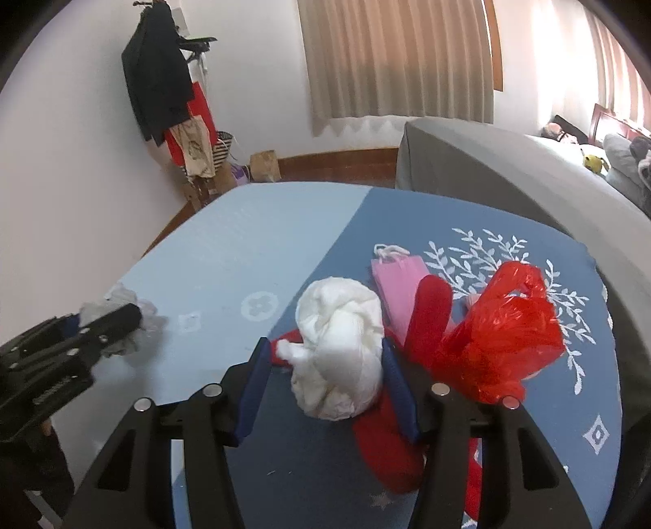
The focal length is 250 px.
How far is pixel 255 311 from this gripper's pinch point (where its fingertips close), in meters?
0.089

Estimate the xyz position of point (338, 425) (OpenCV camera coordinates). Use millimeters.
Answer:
(7, 84, 123)

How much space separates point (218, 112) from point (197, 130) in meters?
0.779

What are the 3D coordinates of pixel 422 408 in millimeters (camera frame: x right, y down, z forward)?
(30, 41, 66)

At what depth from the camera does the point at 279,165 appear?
1904 mm

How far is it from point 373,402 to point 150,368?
179 millimetres

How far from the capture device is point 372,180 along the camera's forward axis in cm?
176.2

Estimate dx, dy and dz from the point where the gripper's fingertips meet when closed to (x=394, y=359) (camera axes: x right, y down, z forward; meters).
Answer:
(0.026, -0.004, -0.037)

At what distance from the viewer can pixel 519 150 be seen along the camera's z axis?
704 millimetres

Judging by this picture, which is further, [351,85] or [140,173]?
[351,85]

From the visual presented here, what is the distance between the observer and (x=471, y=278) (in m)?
0.191

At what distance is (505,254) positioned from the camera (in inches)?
8.10

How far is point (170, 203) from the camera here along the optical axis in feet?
4.224

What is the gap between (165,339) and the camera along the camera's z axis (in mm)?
182

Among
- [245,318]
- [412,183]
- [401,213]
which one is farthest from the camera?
[412,183]

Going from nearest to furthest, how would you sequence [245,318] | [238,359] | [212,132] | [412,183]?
[238,359] → [245,318] → [212,132] → [412,183]

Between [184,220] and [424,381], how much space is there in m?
1.721

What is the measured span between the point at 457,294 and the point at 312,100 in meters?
1.866

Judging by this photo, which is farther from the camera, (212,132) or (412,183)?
(412,183)

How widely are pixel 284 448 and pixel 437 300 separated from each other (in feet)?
0.369

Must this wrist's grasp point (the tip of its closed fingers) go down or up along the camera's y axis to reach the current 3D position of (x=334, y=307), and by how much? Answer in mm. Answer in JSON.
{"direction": "up", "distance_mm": 24}

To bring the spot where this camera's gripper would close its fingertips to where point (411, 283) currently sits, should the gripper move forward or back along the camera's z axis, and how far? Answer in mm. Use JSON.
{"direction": "forward", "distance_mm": 39}

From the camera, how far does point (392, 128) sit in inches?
66.45

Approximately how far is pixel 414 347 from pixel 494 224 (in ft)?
0.773

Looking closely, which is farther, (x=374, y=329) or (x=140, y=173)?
(x=140, y=173)

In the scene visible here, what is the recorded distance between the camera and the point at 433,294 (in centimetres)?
9.6

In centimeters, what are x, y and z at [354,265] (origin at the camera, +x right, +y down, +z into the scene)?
(2.4, -1.0, 22.1)
